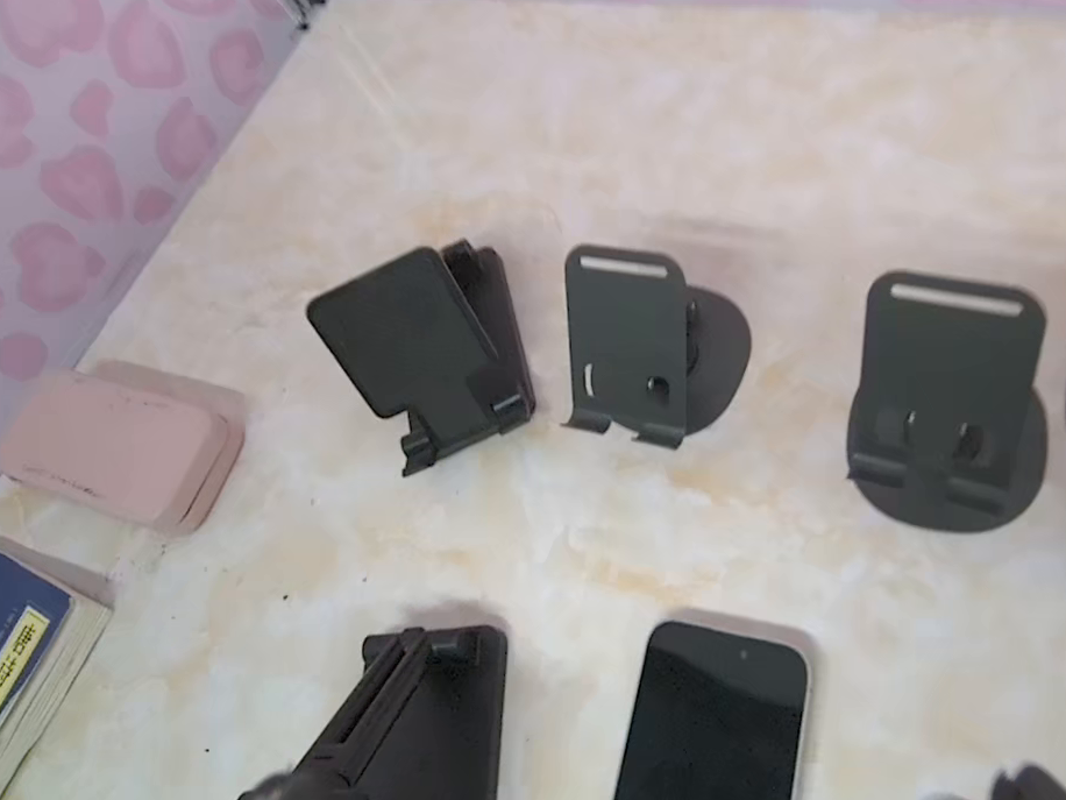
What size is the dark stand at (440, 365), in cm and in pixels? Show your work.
Real span ≈ 9.7 cm
Endpoints: (391, 261), (477, 441)
Span in the image = sqrt((477 - 391)^2 + (441 - 261)^2) = 199 px
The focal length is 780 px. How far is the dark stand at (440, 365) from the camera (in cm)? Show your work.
Distance = focal length * real span / span in the image = 780 * 9.7 / 199 = 38.0 cm
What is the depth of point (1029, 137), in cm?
40.5
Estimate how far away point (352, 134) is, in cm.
57.2
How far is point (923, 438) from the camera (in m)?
0.296
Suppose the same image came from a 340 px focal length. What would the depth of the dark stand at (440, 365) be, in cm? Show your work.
Distance = focal length * real span / span in the image = 340 * 9.7 / 199 = 16.6 cm
